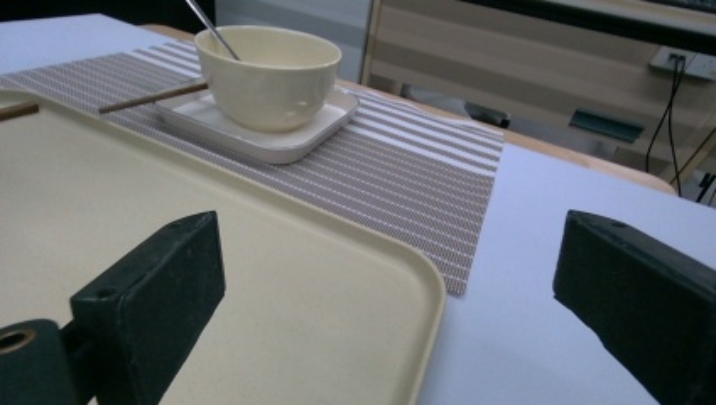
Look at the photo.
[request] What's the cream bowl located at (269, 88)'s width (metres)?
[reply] I'd say 0.102 metres.
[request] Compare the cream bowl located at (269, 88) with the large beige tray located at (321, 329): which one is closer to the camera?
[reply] The large beige tray is nearer the lens.
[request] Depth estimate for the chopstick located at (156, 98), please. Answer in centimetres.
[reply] Close to 31.1 centimetres.
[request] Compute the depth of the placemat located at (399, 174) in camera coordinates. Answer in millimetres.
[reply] It's about 303 millimetres away.
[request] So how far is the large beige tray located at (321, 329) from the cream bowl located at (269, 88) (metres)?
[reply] approx 0.183 metres
